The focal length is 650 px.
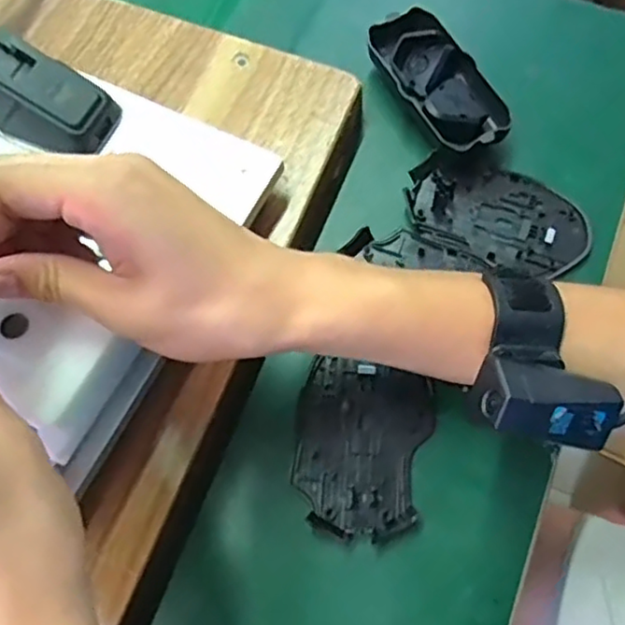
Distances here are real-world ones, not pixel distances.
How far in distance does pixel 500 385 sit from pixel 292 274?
0.321ft

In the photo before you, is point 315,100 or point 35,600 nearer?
point 35,600

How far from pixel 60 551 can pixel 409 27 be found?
377 mm

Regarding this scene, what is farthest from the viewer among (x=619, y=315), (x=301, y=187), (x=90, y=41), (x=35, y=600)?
(x=90, y=41)

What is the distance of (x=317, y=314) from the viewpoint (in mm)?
274

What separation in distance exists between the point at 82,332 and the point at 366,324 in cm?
12.4

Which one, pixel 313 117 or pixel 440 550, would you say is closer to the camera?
pixel 440 550

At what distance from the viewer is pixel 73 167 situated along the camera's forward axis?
10.06 inches

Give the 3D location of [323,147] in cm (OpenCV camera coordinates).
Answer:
(0.8, -9.8, 40.0)

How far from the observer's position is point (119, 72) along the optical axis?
17.09 inches

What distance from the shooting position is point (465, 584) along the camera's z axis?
1.075 ft

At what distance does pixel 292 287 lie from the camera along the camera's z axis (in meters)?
0.270

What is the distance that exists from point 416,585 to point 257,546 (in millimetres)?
90

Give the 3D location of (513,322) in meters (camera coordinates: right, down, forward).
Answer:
(0.094, 0.005, 0.294)

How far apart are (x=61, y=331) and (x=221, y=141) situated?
0.471 feet

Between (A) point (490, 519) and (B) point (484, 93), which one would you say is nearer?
(A) point (490, 519)

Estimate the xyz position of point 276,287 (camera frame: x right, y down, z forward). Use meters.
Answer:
(-0.014, -0.010, 0.267)

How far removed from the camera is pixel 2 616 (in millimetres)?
203

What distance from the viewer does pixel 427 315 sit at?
28.3 centimetres

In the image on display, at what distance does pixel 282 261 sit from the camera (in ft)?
0.904

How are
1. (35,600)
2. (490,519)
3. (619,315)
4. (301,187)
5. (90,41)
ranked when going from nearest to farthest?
1. (35,600)
2. (619,315)
3. (490,519)
4. (301,187)
5. (90,41)

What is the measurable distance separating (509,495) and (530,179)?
0.202 m

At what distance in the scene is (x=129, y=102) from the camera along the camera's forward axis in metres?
0.390
